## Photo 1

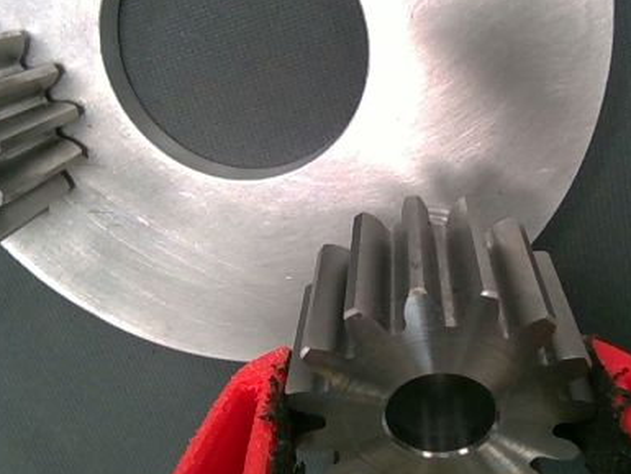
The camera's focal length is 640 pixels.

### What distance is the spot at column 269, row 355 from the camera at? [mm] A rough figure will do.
Approximately 93 millimetres.

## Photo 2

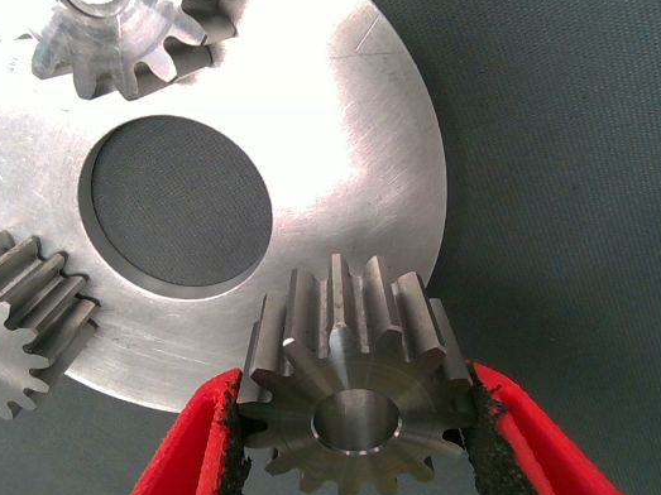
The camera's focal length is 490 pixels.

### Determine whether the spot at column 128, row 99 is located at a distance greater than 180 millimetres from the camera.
Nope.

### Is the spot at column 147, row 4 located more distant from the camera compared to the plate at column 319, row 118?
Nope.

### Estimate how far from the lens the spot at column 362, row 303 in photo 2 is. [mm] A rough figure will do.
Approximately 90 millimetres.

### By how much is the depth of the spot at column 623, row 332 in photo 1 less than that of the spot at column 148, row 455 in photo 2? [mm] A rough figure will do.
33 millimetres.

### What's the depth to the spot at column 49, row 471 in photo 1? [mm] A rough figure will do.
Approximately 177 millimetres.

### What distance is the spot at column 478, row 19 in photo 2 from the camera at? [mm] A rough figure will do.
Approximately 110 millimetres.

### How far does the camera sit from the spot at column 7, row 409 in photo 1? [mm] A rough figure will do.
Approximately 170 millimetres.

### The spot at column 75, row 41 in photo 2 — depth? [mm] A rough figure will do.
Approximately 83 millimetres.

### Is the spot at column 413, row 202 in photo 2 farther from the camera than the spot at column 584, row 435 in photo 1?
Yep.

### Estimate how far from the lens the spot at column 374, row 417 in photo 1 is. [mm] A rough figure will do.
Approximately 85 millimetres.

